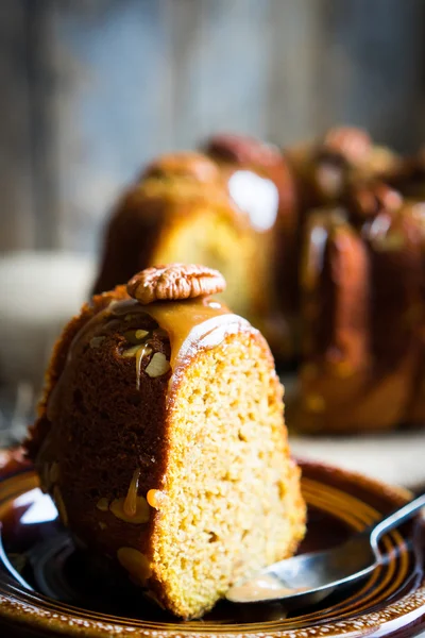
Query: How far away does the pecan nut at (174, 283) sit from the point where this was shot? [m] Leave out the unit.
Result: 0.396
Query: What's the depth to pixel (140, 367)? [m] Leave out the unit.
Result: 0.389
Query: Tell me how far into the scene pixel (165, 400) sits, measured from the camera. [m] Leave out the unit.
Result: 0.384
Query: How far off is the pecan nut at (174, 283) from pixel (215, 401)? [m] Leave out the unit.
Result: 0.039
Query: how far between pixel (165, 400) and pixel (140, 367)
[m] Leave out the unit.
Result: 0.013
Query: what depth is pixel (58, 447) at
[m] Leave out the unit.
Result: 0.418
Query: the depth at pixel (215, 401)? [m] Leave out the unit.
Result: 0.401
